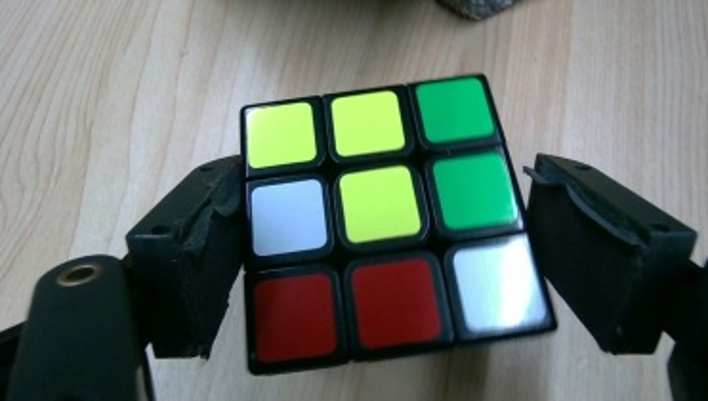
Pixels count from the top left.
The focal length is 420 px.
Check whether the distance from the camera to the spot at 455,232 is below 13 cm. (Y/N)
Y
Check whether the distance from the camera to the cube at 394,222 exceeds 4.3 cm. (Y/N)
Y
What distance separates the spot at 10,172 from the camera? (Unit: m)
0.158
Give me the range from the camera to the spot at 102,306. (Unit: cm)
6.1
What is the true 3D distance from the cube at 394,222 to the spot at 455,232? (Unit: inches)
0.5
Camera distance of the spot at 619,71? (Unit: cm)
15.3
